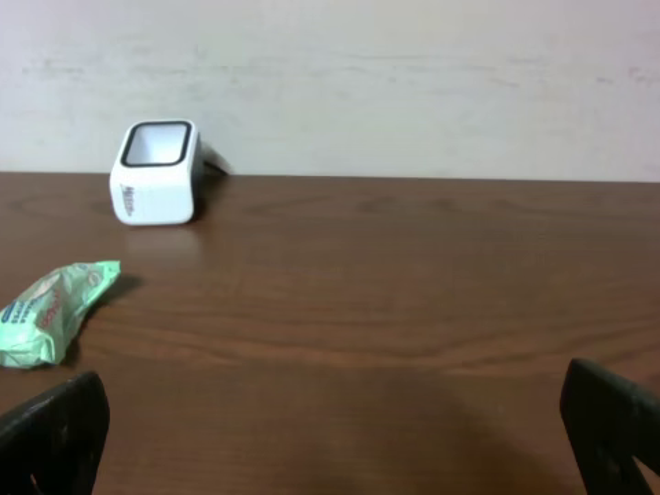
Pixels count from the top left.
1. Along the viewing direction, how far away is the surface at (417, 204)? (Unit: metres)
0.533 metres, roughly.
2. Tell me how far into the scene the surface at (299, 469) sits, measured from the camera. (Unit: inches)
Around 10.0 inches.
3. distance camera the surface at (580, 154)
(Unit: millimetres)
Roughly 566 millimetres from the viewpoint.
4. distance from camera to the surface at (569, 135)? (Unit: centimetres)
Approximately 55.4 centimetres.
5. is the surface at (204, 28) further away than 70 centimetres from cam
no
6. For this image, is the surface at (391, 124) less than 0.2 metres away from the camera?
no
